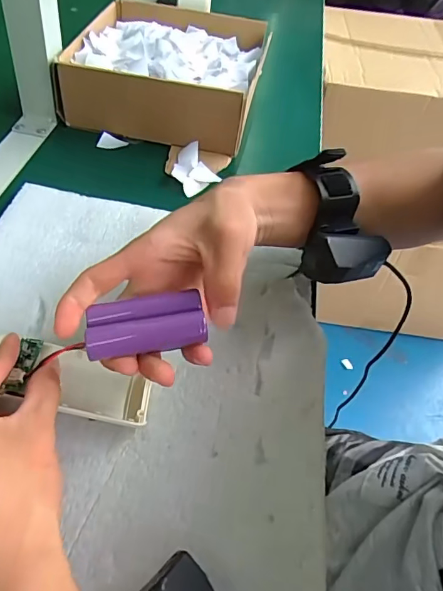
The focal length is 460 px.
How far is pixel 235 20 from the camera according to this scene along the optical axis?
1.868 feet

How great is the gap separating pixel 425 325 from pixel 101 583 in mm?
1231

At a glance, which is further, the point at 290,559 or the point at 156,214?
the point at 156,214

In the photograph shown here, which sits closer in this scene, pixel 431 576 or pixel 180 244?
pixel 180 244

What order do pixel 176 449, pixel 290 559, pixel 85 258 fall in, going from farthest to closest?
pixel 85 258 > pixel 176 449 > pixel 290 559

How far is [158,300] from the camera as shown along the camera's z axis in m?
0.261

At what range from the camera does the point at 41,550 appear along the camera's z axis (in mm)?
181

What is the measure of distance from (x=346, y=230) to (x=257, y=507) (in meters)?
0.195

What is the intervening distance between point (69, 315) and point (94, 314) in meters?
0.015

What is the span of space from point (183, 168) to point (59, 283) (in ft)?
0.626

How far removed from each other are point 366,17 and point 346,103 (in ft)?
1.139

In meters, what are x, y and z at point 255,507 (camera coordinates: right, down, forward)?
(0.018, 0.119, 0.266)

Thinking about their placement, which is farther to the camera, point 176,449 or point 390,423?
point 390,423

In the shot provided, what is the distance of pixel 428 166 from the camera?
375 millimetres

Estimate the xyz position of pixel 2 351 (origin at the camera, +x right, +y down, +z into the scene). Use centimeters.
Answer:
(-12.4, 3.1, 24.8)

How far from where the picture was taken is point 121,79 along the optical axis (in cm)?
43.9

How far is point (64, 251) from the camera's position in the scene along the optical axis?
36.5 cm

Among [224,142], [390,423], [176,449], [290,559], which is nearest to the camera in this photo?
[290,559]

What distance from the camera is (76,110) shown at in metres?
0.469

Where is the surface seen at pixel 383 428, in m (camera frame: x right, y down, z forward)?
(0.382, 0.318, 1.161)

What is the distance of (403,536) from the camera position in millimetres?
390

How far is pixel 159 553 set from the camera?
0.244 m

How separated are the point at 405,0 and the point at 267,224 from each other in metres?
1.191
